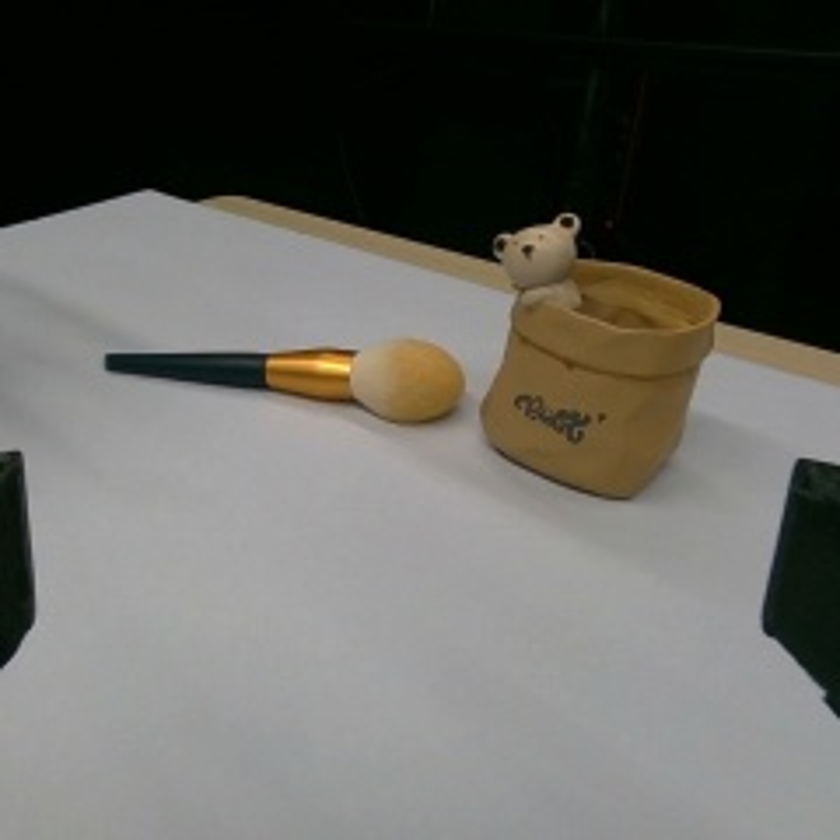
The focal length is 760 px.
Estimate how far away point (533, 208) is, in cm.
156.3
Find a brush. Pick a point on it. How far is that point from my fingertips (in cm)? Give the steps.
Where the fingertips would meet: at (380, 464), depth: about 11.2 cm
Brush: at (400, 376), depth: about 35.3 cm
Forward = object depth - fingertip depth = 35.3 - 11.2 = 24.1 cm
Right of the fingertips: about 2.8 cm
Down from the fingertips: about -2.7 cm
Total distance = sqrt(forward^2 + right^2 + down^2) = sqrt(24.1^2 + 2.8^2 + (-2.7)^2) = 24.4 cm
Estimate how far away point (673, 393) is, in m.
0.293
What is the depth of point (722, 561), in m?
0.279
